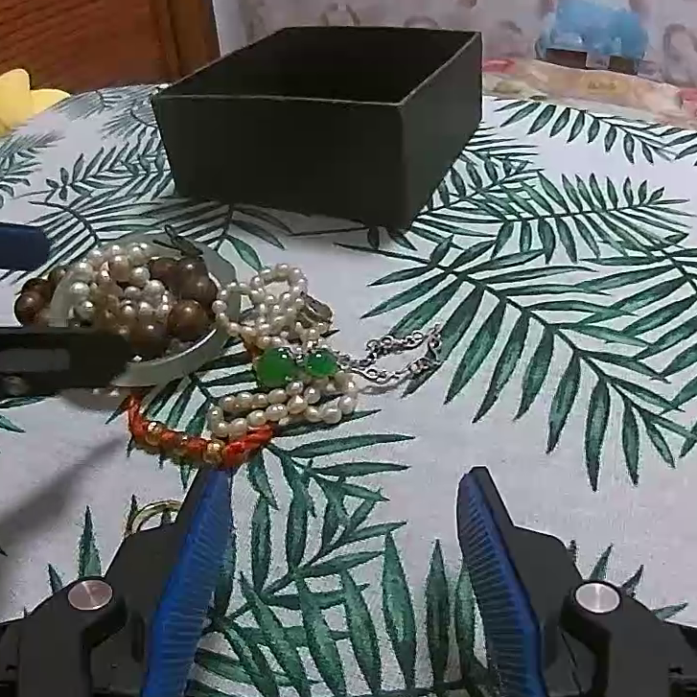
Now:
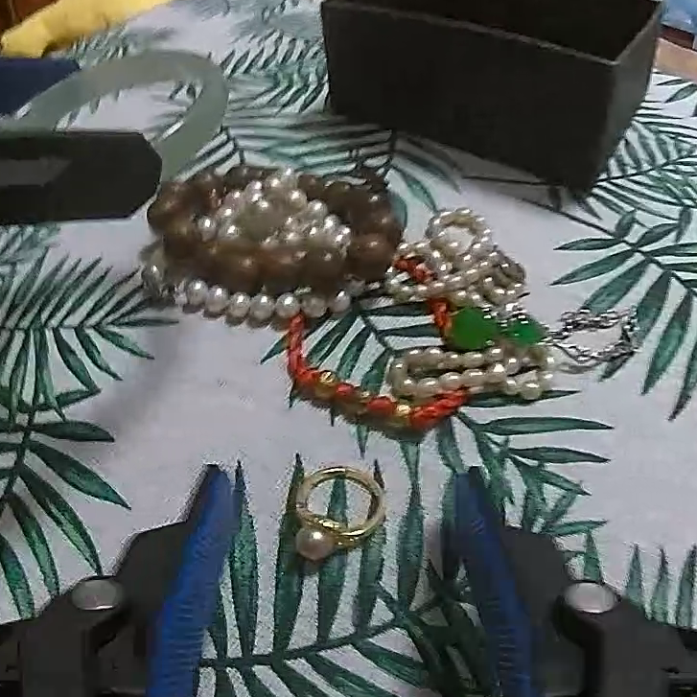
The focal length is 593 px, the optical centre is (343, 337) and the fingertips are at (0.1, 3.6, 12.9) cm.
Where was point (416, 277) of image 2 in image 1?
[236, 331]
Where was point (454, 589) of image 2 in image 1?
[263, 594]
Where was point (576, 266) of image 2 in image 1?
[387, 297]
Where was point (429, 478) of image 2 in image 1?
[240, 503]
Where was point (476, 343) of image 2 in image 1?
[278, 381]
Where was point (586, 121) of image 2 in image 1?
[385, 163]
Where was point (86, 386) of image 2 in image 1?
out of view
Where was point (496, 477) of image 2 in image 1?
[299, 495]
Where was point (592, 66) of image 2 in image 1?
[384, 112]
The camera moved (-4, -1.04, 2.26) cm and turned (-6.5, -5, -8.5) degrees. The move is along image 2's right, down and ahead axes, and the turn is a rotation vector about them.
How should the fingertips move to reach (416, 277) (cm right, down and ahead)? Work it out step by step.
Same point in image 1: (236, 331)
Lens distortion: small
With the camera's turn undone = (236, 331) rotated by (6.5, 5, 8.5) degrees = (295, 252)
Shift in x = 295 − 416 = -121 px
Pixels from centre = 295 − 343 = -48 px
Depth = (focal length × move right − pixels from centre × move ahead) / shift = (593 × (-4) − (-48) × 2.26) / (-121) = (-2372 − (-108.48)) / (-121) = -2263.52 / (-121) = 18.7 cm
Right of the camera = (x − centre x) × depth / focal length = (416 − 343) × 18.7 / 593 = 2.3 cm
Down from the camera = (y − centre y) × depth / focal length = (277 − 337) × 18.7 / 593 = -1.9 cm
From the fingertips = (right, down, depth) − fingertips = (2.3, -1.9, 18.7) − (0.1, 3.6, 12.9) = (2.2, -5.5, 5.8) cm
Between the fingers? no
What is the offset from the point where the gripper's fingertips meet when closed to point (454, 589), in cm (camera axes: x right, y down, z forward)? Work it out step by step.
Same point in image 1: (263, 594)
Lens distortion: too large to triangulate
Depth ≈ 12.1 cm
Right of the camera ≈ 2.5 cm
Down from the camera ≈ 5.6 cm
From the fingertips = (right, down, depth) − fingertips = (2.5, 5.6, 12.1) − (0.1, 3.6, 12.9) = (2.4, 2.0, -0.8) cm
Between the fingers? maybe
